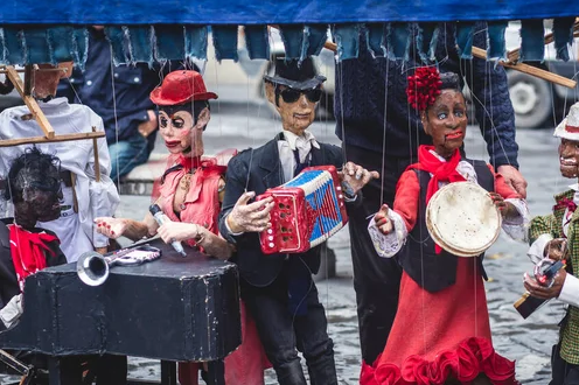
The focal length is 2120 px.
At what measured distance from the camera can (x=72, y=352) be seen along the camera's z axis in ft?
26.9

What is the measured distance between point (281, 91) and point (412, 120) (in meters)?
1.06

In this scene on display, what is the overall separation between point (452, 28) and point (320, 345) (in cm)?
166

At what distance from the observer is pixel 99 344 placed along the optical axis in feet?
26.8

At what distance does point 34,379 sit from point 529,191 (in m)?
13.5

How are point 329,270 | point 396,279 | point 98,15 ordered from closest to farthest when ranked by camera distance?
point 98,15 < point 396,279 < point 329,270

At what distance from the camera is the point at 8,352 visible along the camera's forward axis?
30.6 ft

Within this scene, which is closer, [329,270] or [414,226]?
[414,226]

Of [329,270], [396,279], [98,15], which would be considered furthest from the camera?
[329,270]

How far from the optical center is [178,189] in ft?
31.3

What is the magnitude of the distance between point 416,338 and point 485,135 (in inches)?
54.0

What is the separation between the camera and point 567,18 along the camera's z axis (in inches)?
302

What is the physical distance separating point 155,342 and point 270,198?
756 mm

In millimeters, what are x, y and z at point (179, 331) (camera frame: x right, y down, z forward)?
(-412, 521, 7931)

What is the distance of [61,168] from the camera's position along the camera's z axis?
11364 millimetres

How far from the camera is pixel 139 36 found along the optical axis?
8.30 meters

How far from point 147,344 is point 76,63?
1316 mm

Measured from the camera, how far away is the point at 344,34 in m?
7.98

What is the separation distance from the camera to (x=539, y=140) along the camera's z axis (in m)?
29.6

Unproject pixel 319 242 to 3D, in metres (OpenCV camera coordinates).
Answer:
(0.12, 0.20, 8.59)

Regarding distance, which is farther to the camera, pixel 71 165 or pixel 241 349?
pixel 71 165

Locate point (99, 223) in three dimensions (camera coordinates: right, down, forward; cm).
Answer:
(-82, 13, 913)

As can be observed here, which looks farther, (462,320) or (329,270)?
(329,270)
